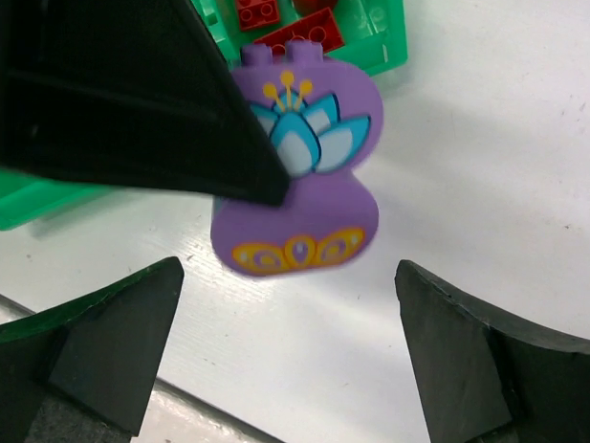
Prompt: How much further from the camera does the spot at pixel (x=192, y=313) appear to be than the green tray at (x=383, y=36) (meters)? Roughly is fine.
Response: Roughly 0.08 m

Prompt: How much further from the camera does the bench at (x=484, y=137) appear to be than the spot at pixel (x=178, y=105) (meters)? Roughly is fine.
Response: Roughly 0.18 m

